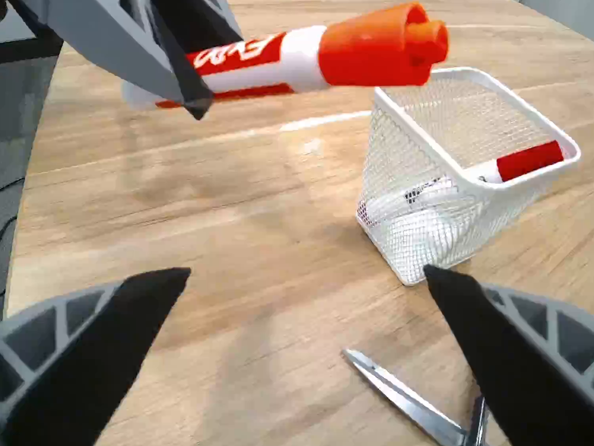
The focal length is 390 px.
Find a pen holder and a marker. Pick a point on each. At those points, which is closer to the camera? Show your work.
Pen holder: pixel (407, 206), depth ≈ 21.8 cm
Marker: pixel (393, 45), depth ≈ 7.9 cm
Comparison: 7.9 < 21.8
Closer to the camera: marker
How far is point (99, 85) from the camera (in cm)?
36.6
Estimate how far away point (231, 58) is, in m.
0.11
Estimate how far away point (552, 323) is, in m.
0.07
